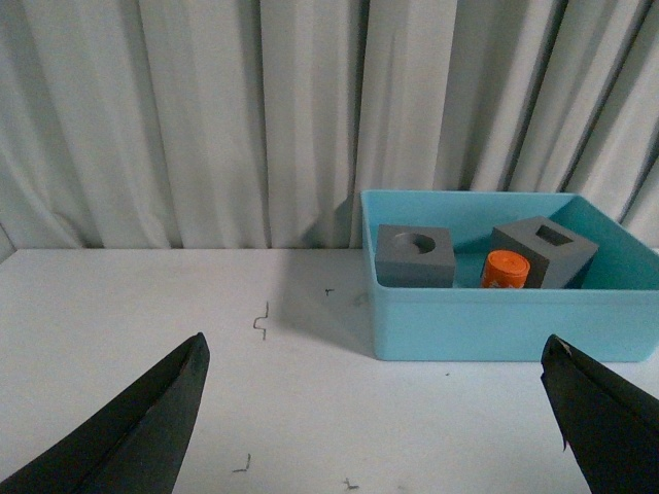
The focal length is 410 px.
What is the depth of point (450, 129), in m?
0.542
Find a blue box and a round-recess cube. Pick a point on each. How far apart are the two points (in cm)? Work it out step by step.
Blue box: at (494, 324), depth ~ 40.6 cm
Round-recess cube: at (414, 258), depth ~ 44.8 cm
Offset across the image ~ 9.6 cm
Depth offset = 44.8 - 40.6 = 4.2 cm
Total distance = sqrt(offset across the image**2 + depth offset**2) = sqrt(9.6**2 + 4.2**2) = 10.5 cm
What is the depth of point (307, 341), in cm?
46.8
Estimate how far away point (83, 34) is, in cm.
44.3
